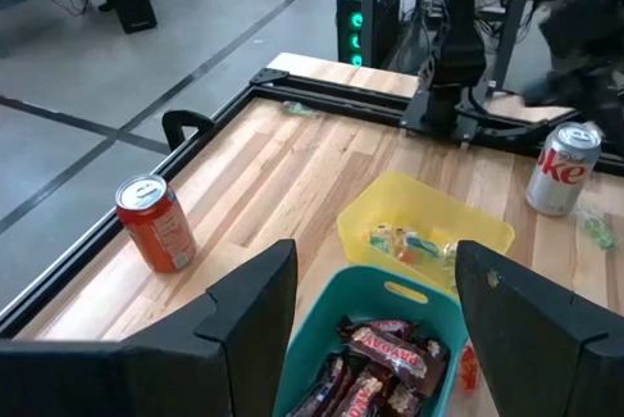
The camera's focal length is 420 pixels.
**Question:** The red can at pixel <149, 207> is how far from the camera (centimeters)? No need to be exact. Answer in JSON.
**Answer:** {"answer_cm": 45}

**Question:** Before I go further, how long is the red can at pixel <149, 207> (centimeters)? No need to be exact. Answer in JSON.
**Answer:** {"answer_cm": 13}

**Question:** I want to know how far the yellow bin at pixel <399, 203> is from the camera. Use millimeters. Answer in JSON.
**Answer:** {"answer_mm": 579}

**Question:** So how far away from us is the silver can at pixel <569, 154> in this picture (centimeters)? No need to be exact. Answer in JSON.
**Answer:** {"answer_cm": 52}

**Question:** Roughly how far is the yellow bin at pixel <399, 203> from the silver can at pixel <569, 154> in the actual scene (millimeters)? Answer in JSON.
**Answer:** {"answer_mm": 223}

